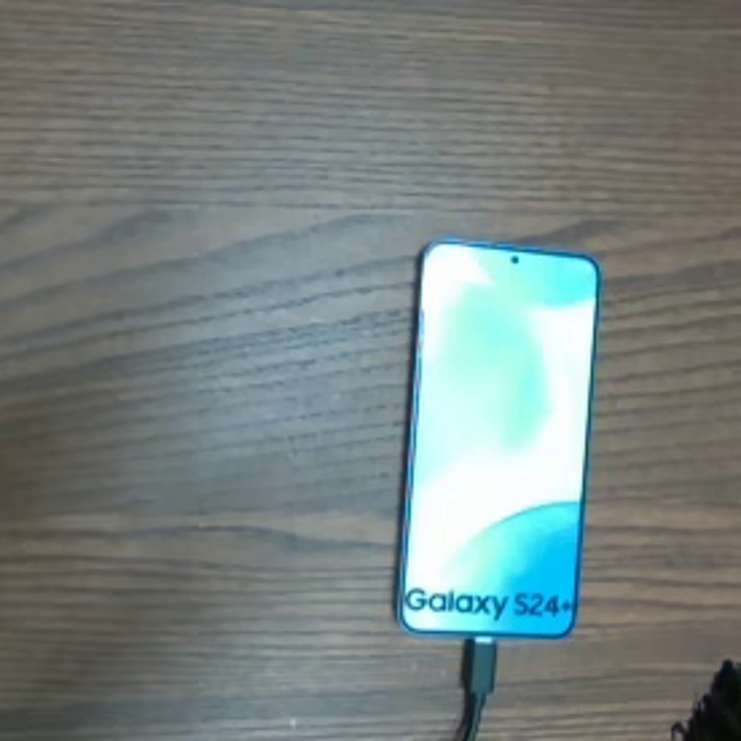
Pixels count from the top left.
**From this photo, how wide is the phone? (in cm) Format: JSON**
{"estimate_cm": 7.5}

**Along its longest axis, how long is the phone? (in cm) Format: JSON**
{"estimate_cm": 15.6}

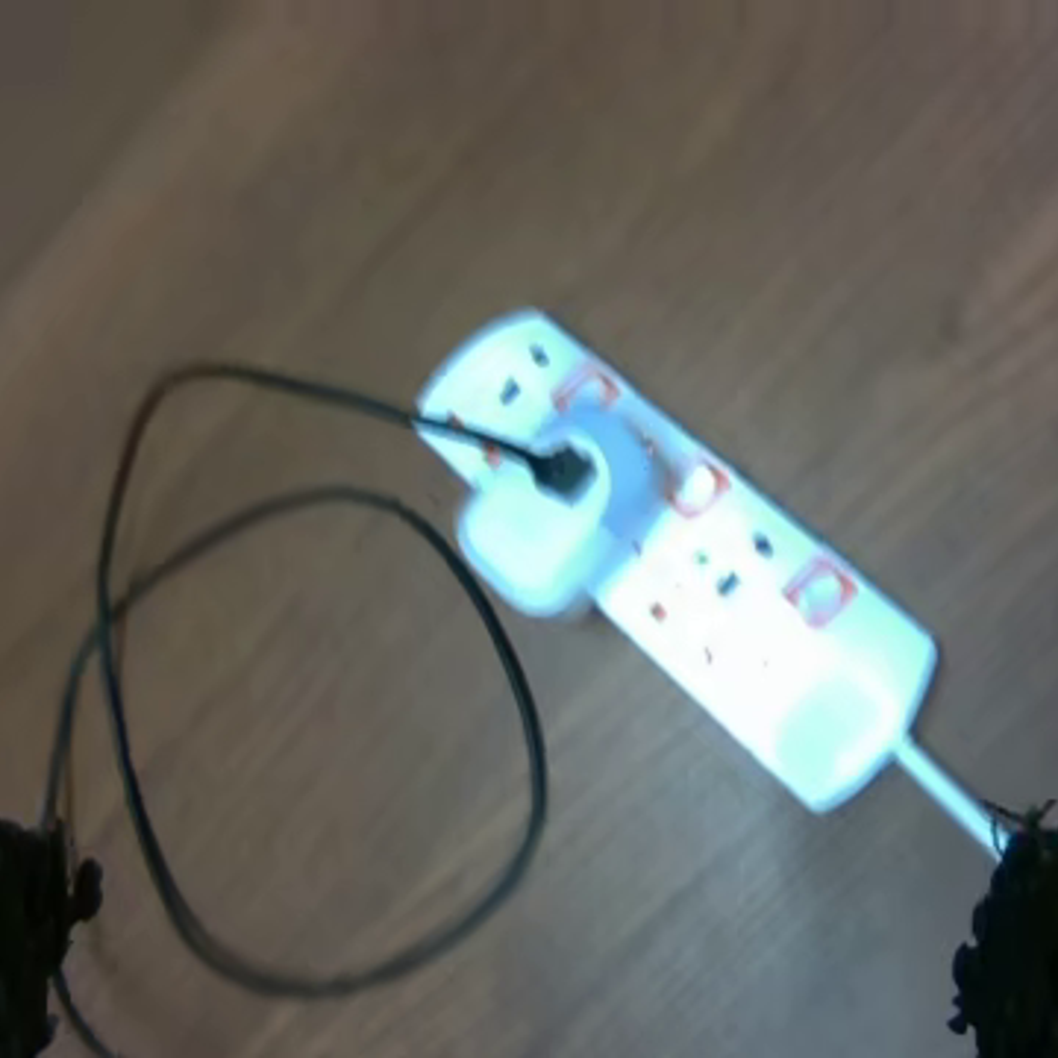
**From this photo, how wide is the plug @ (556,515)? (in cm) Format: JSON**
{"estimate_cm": 4.9}

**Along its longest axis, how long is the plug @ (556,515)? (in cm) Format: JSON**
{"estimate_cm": 6.9}

